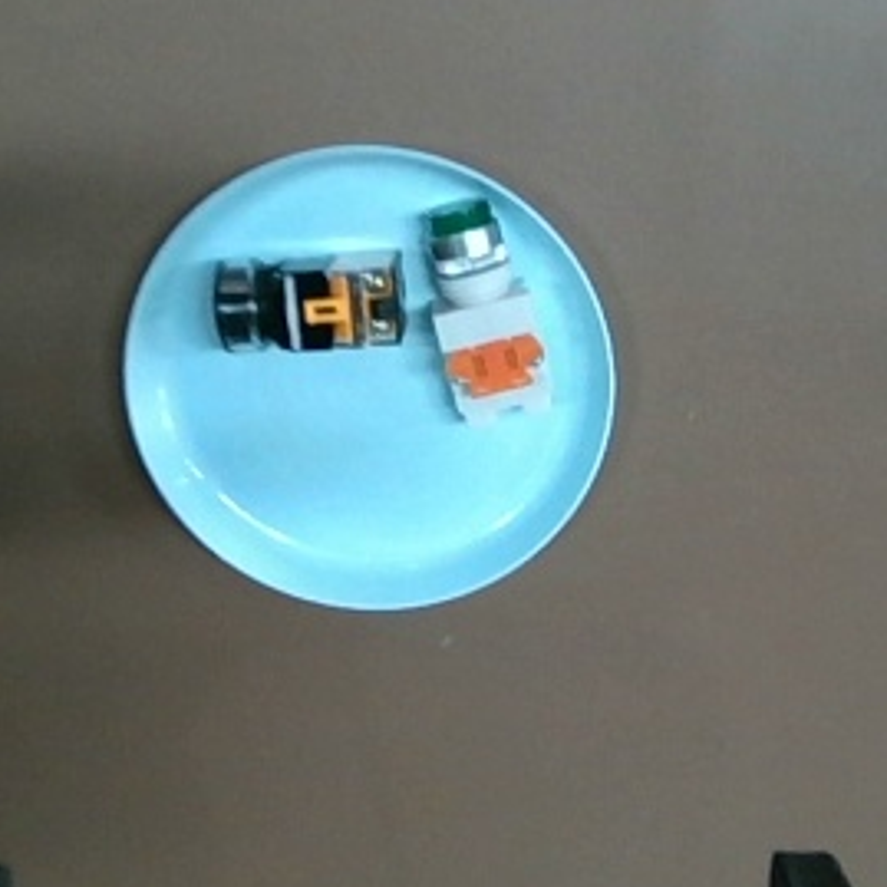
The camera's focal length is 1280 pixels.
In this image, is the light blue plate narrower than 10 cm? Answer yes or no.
No.
